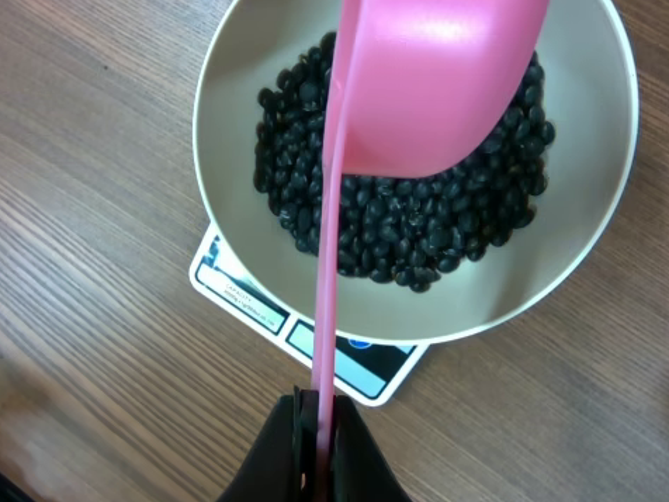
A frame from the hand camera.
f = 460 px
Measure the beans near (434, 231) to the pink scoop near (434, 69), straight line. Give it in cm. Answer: about 12.9 cm
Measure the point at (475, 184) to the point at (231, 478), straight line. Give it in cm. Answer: about 27.1 cm
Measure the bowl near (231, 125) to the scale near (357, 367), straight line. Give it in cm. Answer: about 16.0 cm
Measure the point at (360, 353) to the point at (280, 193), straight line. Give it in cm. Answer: about 11.2 cm
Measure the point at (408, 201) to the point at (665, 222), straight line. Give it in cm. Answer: about 14.7 cm
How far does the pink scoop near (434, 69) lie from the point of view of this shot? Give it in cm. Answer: about 9.7 cm
